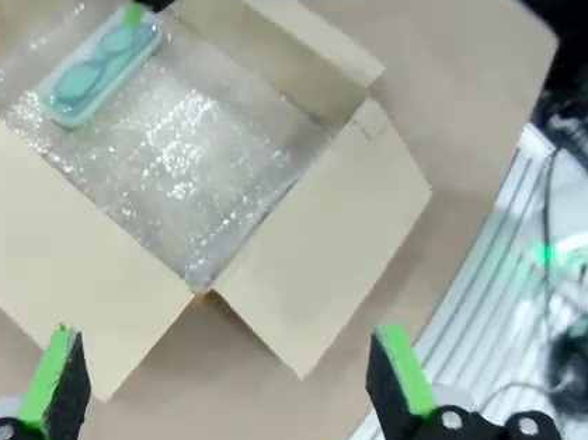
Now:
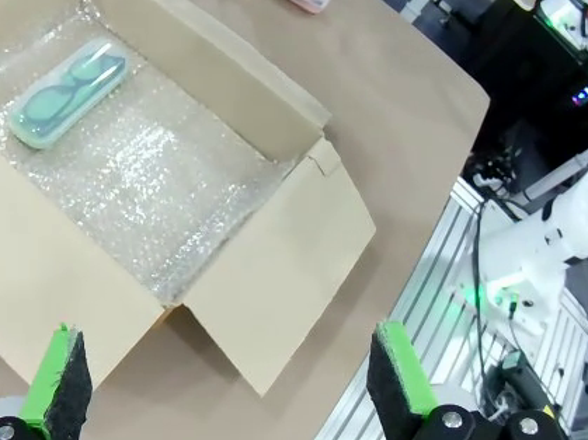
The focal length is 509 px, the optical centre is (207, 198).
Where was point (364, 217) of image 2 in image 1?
[417, 180]
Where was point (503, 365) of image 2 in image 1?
[570, 332]
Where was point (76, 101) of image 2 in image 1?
[108, 75]
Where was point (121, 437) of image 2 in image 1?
[161, 418]
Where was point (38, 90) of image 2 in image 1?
[68, 67]
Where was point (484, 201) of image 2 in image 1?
[557, 149]
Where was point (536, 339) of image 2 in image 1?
out of view
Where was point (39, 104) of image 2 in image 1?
[70, 82]
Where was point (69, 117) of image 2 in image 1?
[100, 92]
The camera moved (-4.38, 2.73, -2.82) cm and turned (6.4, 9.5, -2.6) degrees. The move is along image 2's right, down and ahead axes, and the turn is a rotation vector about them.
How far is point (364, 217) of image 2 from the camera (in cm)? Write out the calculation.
Match in image 1: (417, 180)
Lens distortion: too large to triangulate
Estimated depth ≈ 54.2 cm
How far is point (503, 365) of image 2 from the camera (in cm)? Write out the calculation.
Match in image 1: (570, 332)
Lens distortion: too large to triangulate
Estimated depth ≈ 71.9 cm
